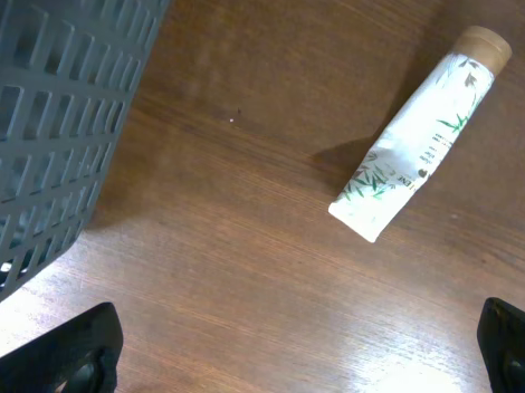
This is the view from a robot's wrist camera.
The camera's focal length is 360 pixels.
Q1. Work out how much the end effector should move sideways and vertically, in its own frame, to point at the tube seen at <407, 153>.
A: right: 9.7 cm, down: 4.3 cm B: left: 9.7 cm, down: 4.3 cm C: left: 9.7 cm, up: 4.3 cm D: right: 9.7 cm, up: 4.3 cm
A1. A

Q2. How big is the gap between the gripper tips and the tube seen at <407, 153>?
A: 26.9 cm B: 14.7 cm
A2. A

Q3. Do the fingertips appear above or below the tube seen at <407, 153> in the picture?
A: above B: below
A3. B

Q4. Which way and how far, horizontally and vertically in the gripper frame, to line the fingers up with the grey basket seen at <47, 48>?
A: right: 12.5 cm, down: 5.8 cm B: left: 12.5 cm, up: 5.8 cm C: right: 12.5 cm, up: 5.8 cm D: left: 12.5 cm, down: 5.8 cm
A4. B

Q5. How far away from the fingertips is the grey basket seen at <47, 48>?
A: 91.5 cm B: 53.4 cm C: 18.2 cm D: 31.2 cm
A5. C

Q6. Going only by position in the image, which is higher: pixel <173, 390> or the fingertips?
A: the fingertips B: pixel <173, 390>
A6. A

